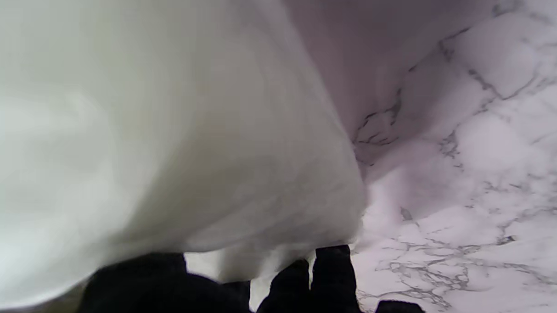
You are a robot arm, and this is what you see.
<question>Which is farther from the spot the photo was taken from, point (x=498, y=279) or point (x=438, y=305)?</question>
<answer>point (x=438, y=305)</answer>
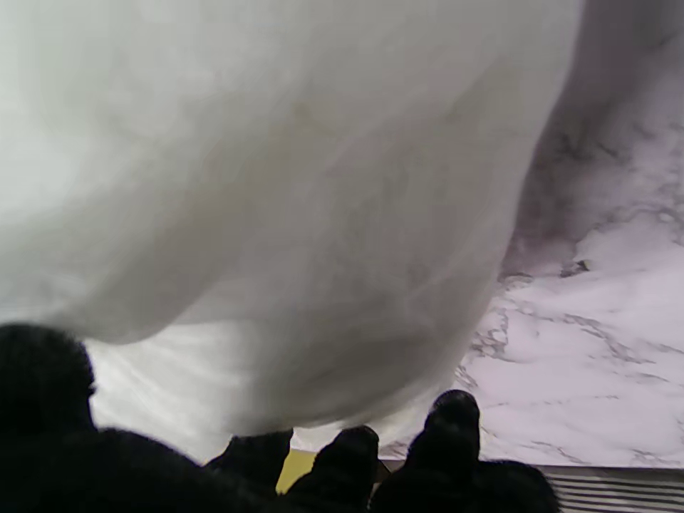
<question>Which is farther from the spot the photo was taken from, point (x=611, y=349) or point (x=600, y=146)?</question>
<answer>point (x=611, y=349)</answer>
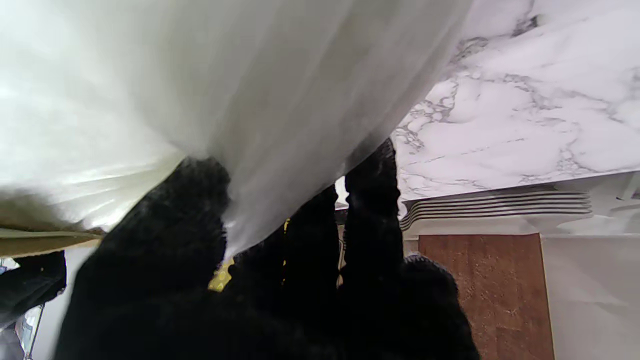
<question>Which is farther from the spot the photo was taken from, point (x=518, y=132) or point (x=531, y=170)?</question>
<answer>point (x=531, y=170)</answer>
